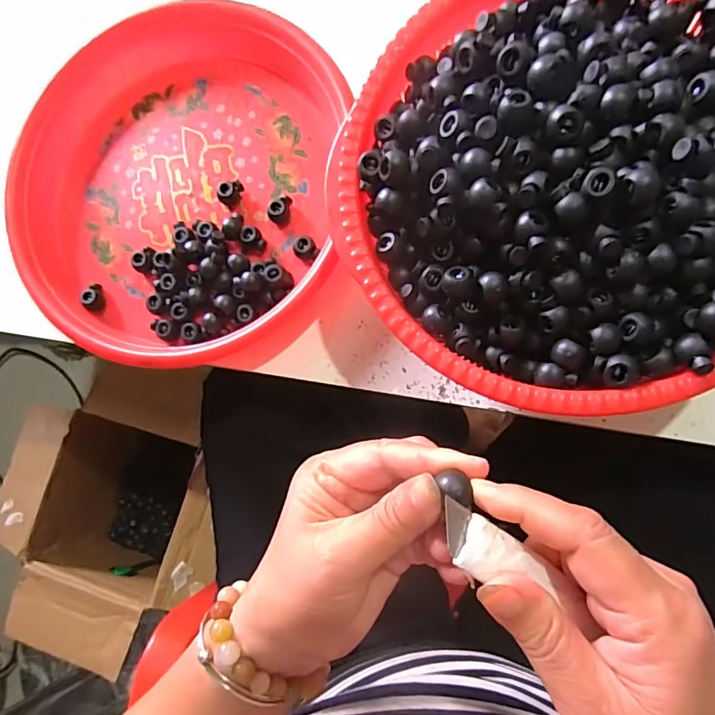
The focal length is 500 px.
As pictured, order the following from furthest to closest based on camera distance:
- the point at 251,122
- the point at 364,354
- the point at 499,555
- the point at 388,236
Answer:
1. the point at 251,122
2. the point at 364,354
3. the point at 388,236
4. the point at 499,555

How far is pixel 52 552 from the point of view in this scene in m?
0.641

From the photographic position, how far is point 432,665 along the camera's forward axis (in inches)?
11.82

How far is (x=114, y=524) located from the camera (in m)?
0.724

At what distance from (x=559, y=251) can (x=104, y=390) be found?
0.596 metres

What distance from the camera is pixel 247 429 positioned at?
455mm

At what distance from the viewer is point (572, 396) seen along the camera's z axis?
0.230 meters

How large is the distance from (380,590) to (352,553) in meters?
0.055

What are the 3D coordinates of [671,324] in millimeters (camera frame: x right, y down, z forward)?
(146, -13, 234)

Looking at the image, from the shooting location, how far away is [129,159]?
0.395 metres

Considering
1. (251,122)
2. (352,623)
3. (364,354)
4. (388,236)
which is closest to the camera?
(352,623)

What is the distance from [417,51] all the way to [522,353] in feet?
0.547

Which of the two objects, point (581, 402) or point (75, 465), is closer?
point (581, 402)

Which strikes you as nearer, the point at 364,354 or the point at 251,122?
the point at 364,354

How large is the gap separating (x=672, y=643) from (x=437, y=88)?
25.5 cm

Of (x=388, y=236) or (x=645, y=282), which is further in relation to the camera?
(x=388, y=236)

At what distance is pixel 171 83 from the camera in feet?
1.322

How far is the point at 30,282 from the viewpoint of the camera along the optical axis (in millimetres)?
361

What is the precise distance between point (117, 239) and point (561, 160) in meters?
0.307

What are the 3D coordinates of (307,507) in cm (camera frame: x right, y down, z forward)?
(-2.1, 6.5, 20.6)

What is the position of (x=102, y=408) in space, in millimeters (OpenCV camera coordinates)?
(-331, 71, 642)

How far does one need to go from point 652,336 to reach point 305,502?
17.7 centimetres

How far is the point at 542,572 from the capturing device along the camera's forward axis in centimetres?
17.6
